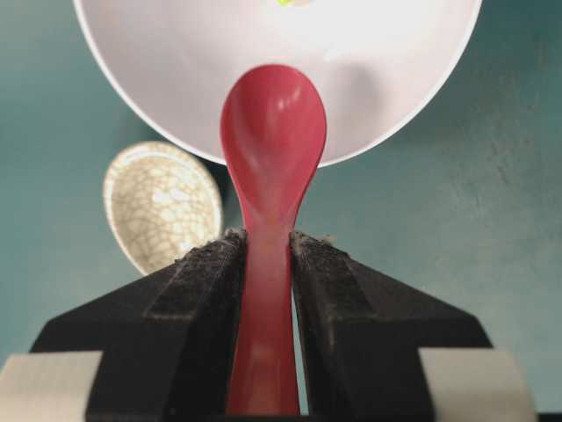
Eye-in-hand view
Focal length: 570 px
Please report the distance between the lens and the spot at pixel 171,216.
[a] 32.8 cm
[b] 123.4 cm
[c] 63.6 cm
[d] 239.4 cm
[a]
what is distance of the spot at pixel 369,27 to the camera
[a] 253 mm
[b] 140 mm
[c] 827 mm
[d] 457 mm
[a]
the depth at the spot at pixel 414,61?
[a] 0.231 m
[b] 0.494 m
[a]
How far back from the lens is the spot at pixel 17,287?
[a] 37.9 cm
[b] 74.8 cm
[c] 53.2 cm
[a]
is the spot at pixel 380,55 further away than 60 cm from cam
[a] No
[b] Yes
[a]
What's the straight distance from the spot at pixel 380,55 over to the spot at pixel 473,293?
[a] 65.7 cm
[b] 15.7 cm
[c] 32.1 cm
[b]
